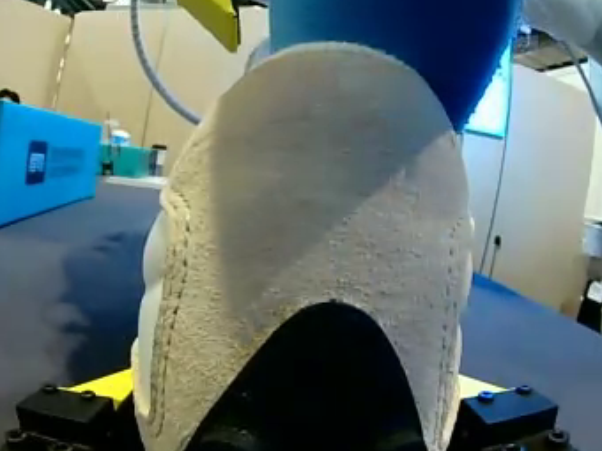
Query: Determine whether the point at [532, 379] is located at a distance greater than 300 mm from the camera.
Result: No.
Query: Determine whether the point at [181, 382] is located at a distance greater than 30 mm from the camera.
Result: Yes.
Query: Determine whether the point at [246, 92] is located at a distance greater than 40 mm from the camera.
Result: Yes.
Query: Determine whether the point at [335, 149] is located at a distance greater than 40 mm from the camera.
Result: Yes.
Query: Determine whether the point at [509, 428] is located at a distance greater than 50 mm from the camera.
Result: Yes.
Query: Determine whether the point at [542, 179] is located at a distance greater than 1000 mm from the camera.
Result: Yes.
